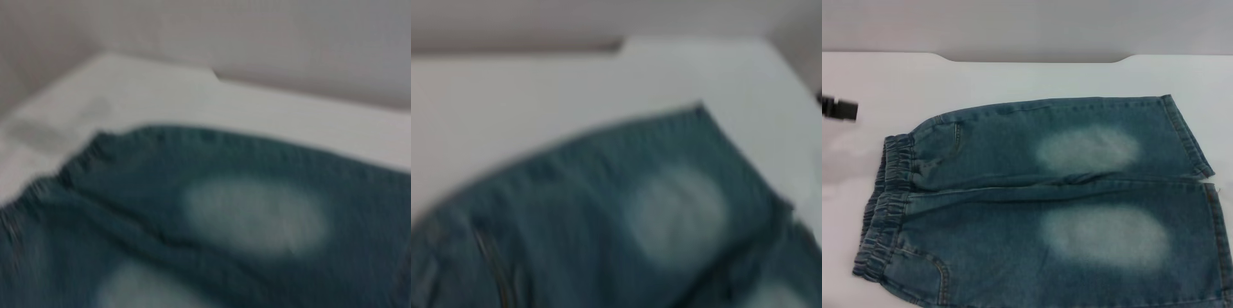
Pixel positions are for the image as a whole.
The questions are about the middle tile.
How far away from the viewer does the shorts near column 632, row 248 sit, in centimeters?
48.6
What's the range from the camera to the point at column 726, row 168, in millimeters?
648
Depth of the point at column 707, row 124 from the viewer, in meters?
0.682
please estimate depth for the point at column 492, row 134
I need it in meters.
0.475
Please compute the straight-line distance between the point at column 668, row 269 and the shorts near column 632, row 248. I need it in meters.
0.040
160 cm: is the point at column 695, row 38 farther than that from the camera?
no
